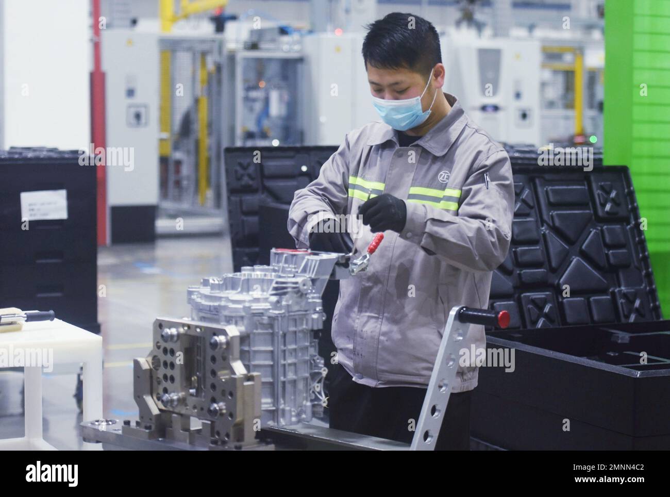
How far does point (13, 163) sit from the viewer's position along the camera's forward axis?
4.58 metres

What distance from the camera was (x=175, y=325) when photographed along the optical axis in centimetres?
182

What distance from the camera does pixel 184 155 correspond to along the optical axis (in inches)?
511

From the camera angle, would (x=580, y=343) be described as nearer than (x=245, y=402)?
No

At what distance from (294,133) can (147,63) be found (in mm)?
1981

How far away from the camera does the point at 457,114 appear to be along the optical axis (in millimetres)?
2195

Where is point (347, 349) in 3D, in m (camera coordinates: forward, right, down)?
(2.25, 0.03, 0.23)

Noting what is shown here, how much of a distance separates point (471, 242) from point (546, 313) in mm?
2264

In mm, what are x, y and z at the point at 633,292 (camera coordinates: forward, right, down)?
(4242, 1304, 190)

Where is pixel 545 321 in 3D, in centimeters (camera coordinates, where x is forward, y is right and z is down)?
(407, 88, 31)

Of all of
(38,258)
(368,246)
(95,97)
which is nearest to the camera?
(368,246)

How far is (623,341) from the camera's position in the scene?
12.1ft

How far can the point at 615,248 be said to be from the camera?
14.1ft

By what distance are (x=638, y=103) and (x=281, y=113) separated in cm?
746

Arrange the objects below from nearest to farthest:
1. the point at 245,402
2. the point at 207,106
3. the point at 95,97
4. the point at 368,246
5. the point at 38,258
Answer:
the point at 245,402
the point at 368,246
the point at 38,258
the point at 95,97
the point at 207,106

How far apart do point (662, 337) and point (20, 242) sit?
2923 mm

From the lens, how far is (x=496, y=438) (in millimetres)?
3338

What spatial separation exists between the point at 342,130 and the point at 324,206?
8.99 metres

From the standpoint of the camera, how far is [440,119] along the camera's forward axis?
2.21 metres

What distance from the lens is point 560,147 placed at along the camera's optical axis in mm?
5469

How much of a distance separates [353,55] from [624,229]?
23.0ft

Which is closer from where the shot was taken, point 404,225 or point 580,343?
point 404,225
